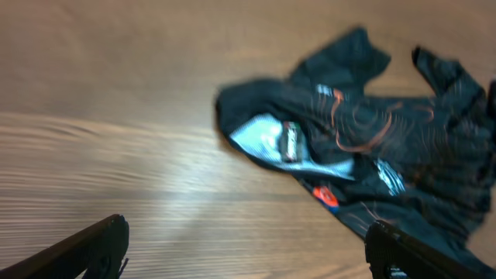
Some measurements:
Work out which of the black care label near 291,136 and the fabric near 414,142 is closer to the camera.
black care label
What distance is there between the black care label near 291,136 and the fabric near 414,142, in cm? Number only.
21.7
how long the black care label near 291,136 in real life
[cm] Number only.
5.1
